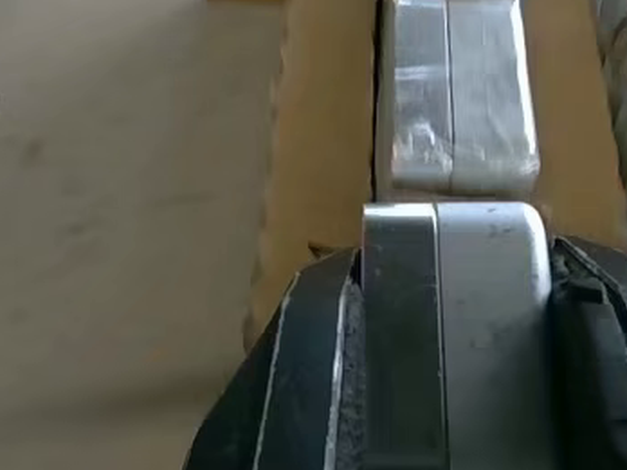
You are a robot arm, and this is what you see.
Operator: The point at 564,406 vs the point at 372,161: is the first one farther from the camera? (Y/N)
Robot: N
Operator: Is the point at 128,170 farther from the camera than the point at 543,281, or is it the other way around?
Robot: point at 128,170
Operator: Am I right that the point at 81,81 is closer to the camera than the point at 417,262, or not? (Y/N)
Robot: N
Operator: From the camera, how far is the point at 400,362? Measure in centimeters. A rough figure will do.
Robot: 8
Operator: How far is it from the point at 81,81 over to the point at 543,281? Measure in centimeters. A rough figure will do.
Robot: 12
